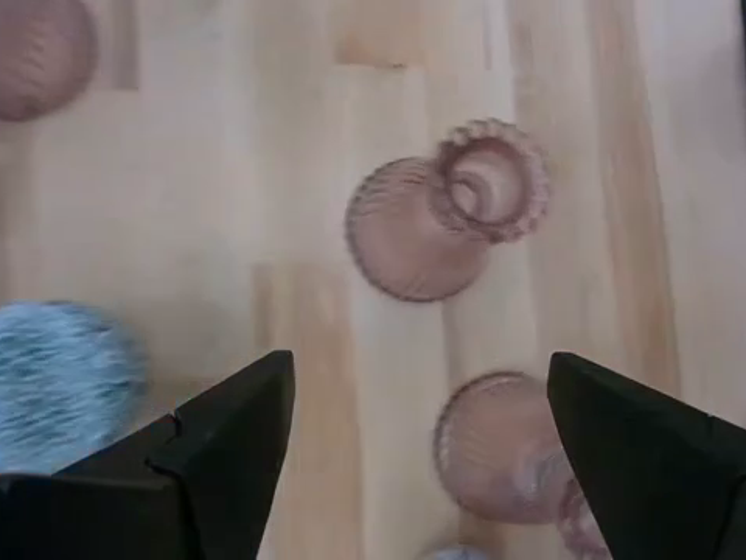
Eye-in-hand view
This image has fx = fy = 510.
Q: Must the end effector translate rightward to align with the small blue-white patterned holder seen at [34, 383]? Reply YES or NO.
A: NO.
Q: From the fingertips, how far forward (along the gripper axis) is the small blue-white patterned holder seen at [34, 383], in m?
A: Around 0.054 metres.
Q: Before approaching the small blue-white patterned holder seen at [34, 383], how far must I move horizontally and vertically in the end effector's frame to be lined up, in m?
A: Left by 0.129 metres / down by 0.036 metres.
